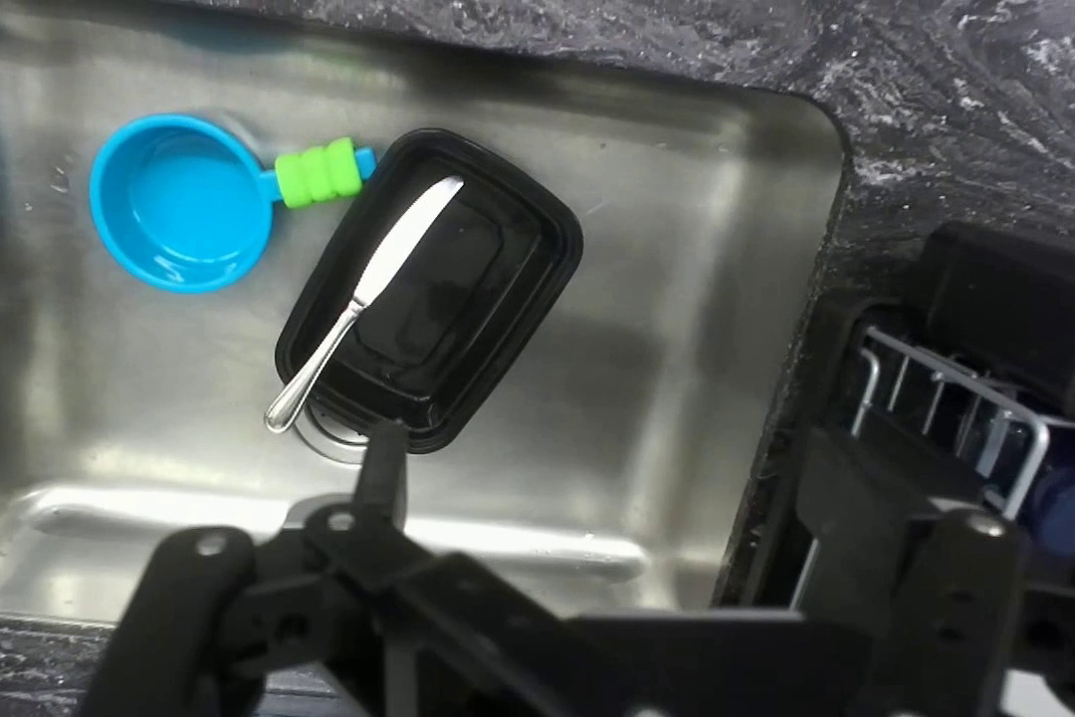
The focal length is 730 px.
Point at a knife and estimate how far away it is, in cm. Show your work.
Location: (401, 240)
Edges: (268, 428), (447, 176)
Apparent size = √((447 − 268)² + (428 − 176)²) = 309 px
Real size ≈ 22.9 cm
Depth = focal length × real size / apparent size = 730 × 22.9 / 309 = 54.1 cm
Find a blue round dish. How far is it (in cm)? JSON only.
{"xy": [180, 190], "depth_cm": 51.1}
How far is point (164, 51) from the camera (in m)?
0.481
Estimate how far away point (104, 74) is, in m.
0.483
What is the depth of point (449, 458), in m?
0.610
